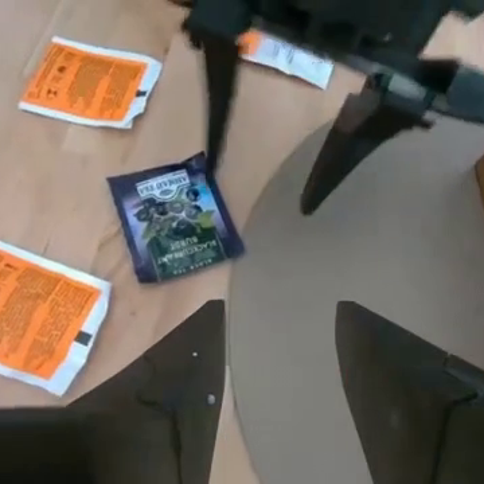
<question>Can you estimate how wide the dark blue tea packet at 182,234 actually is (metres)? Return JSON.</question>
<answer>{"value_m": 0.063}</answer>
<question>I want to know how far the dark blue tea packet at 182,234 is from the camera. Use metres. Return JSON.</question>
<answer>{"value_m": 0.265}</answer>
